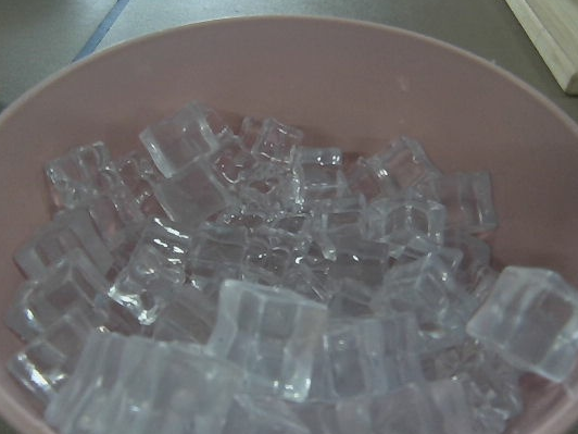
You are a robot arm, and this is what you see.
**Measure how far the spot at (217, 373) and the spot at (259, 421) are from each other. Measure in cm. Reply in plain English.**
About 1.4 centimetres apart.

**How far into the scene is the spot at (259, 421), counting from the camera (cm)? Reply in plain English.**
It's about 10.8 centimetres away.

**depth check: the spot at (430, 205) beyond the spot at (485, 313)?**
yes

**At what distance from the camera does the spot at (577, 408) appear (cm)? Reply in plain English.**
10.1 centimetres, roughly.

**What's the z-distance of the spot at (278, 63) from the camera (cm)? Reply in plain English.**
Looks like 23.2 centimetres.

